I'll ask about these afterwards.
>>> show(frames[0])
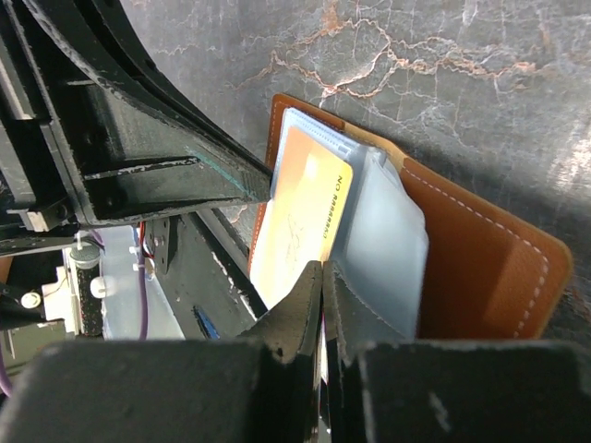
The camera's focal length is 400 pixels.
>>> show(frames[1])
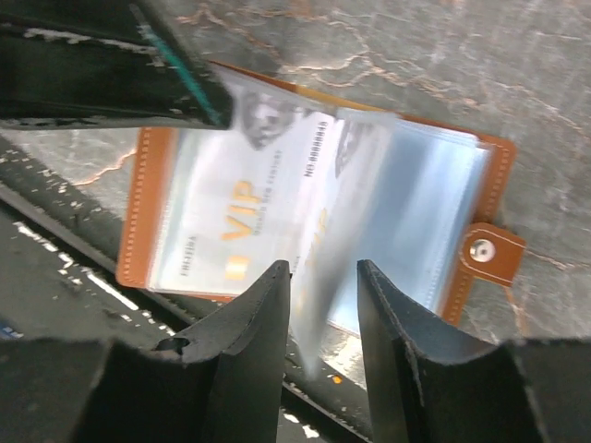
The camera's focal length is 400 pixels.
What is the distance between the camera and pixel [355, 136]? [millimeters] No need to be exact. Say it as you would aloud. one hundred sixty-four millimetres
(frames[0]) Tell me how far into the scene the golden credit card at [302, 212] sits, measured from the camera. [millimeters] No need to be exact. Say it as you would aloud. one hundred sixty-five millimetres
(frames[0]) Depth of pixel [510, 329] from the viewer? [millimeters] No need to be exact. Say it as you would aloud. ninety-nine millimetres
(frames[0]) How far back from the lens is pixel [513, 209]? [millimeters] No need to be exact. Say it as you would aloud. one hundred five millimetres
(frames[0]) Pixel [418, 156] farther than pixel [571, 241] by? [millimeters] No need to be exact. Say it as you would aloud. thirty-seven millimetres
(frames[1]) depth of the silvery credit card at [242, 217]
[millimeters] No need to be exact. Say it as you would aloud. one hundred seventy-one millimetres
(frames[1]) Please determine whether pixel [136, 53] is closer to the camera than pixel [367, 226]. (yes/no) yes
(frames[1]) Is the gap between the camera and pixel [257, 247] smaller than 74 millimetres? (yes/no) no
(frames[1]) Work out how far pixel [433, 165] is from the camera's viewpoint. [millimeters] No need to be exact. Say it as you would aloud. one hundred sixty-four millimetres
